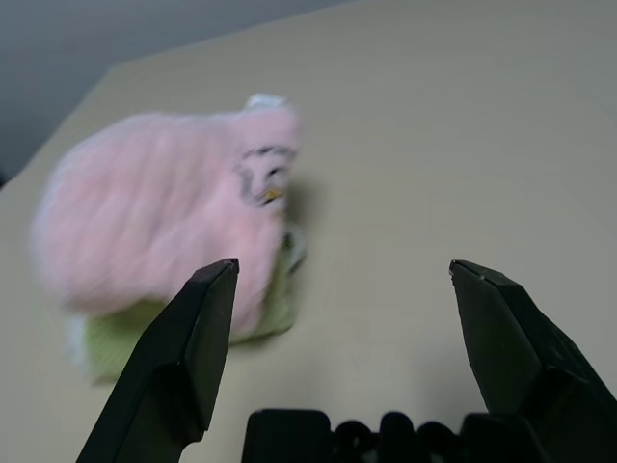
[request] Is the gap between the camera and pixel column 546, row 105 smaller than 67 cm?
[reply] Yes.
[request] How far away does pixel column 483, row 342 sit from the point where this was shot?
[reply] 9.6 cm.
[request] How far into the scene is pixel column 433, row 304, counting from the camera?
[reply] 20.5 cm.
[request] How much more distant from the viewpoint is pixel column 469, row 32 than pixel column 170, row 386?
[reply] 46.4 cm.
